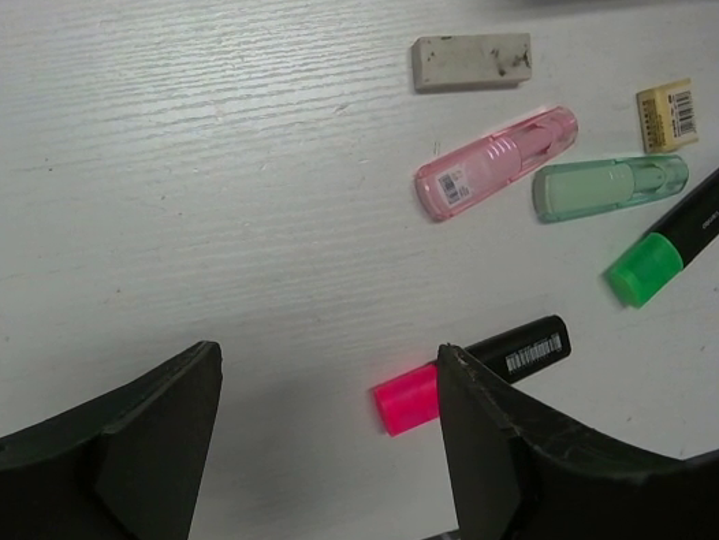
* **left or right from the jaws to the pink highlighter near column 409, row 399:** right
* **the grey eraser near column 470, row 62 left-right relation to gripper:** right
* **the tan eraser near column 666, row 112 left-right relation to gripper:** right
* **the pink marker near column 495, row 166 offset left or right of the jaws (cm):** right by 7
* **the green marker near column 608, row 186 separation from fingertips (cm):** 19
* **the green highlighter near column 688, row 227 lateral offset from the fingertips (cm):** right by 18
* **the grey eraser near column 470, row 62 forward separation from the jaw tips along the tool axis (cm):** 15
